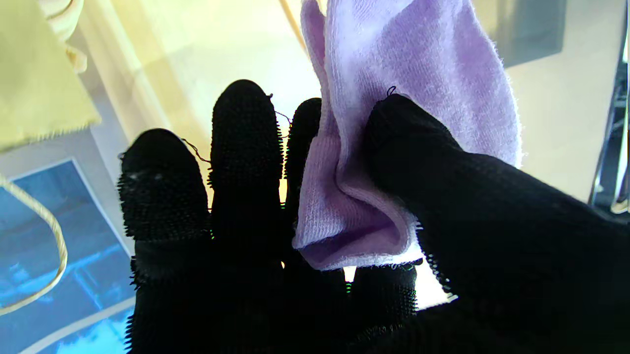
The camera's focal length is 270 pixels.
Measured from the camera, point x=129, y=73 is 15.3 inches away.
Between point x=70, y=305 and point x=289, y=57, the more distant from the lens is point x=289, y=57.
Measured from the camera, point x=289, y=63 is 19.1 inches away.
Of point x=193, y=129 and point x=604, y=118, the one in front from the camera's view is point x=193, y=129.
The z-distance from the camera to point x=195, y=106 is 16.4 inches.
